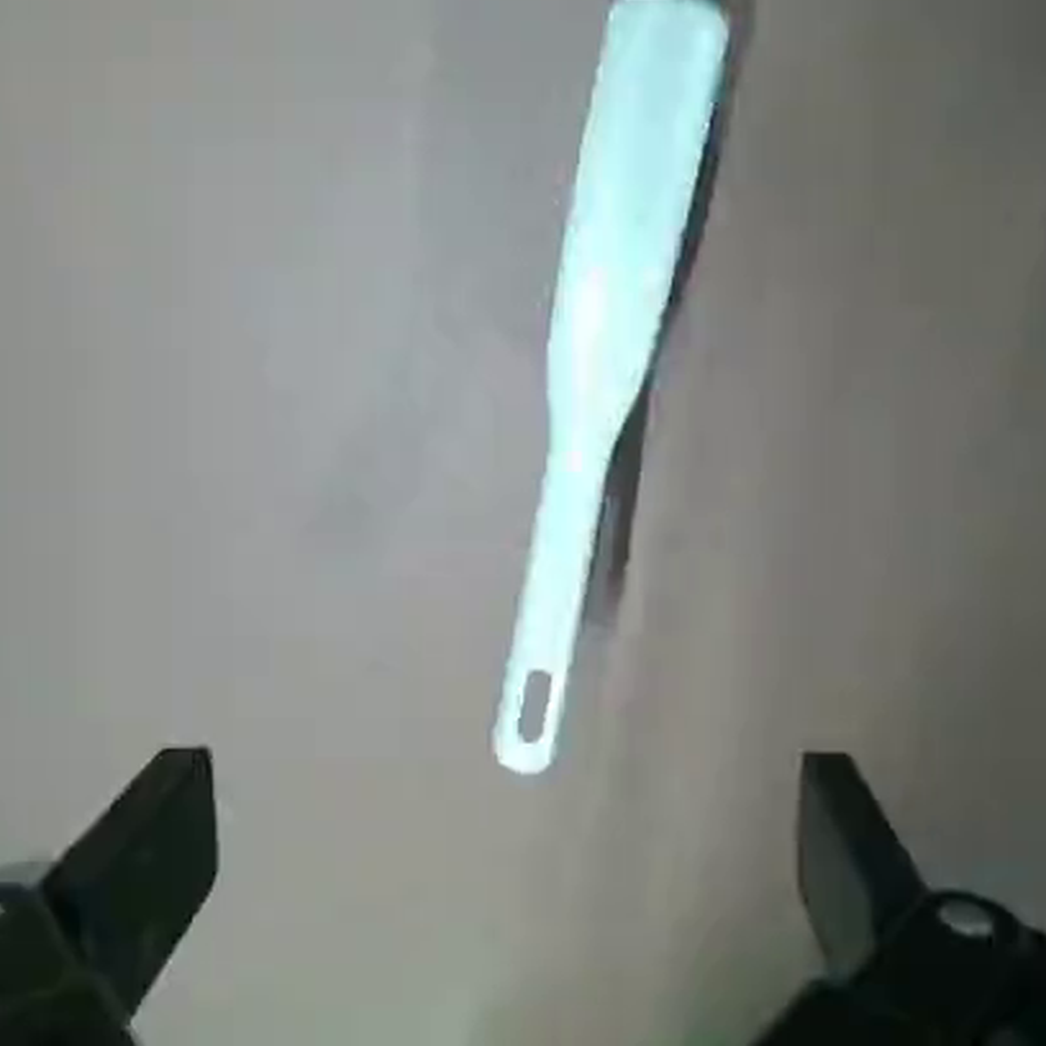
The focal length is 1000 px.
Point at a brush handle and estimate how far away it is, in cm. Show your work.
Pixel: (575, 475)
Opposite edges: (521, 603), (581, 614)
Apparent span = sqrt((581 - 521)**2 + (614 - 603)**2) = 61 px
Actual span ~ 2.4 cm
Distance = focal length * actual span / apparent span = 1000 * 2.4 / 61 = 39.3 cm
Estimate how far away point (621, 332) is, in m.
0.35
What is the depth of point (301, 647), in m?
0.46
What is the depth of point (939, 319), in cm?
37.8
